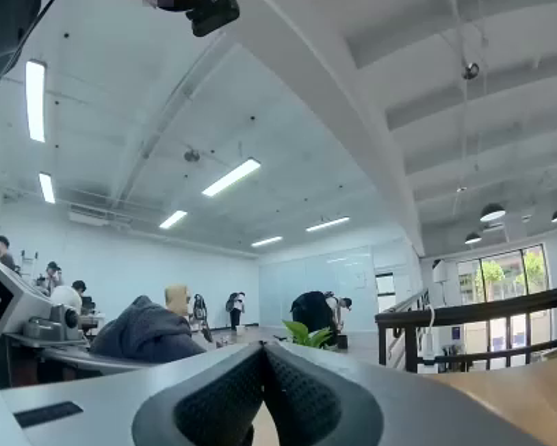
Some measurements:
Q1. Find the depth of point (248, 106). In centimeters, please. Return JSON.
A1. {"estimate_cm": 257}

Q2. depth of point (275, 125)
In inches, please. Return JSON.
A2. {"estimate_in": 115}

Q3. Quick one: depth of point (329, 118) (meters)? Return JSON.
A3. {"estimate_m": 1.18}

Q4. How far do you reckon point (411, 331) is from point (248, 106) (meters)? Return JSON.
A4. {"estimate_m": 2.91}

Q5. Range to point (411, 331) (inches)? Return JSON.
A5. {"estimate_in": 33}

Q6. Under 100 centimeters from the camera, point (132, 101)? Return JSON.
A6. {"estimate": false}

